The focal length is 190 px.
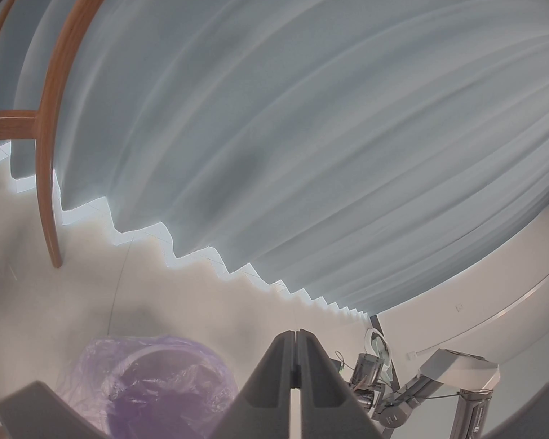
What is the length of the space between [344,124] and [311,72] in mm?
123

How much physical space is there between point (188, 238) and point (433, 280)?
1798 mm

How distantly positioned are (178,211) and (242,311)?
1.441 ft

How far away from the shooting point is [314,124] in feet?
1.101

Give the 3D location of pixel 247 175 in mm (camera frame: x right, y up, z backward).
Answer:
(-60, 97, -413)

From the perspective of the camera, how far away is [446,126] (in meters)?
0.343

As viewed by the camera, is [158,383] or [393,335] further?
[393,335]

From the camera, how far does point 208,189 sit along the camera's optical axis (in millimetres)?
469

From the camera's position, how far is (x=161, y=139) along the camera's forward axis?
308 millimetres

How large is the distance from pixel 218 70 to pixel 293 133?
0.583ft

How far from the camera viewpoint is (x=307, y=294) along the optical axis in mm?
1089

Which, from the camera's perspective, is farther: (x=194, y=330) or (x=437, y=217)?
(x=437, y=217)

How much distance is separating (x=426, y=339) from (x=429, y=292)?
487mm

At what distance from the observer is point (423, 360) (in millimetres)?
1203

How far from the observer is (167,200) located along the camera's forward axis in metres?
0.487

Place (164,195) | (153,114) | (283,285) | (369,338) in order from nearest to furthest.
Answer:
(153,114), (164,195), (283,285), (369,338)

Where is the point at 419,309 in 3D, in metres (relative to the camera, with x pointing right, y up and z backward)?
(1.488, -0.906, -1.457)

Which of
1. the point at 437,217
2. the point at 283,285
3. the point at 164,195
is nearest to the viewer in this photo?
the point at 164,195

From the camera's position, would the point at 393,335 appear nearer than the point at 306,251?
No

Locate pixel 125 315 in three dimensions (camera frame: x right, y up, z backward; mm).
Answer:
(-391, -233, -375)

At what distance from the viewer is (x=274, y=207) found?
1.860ft

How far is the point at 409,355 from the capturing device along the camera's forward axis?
1323 millimetres

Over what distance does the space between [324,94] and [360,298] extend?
124.1 cm
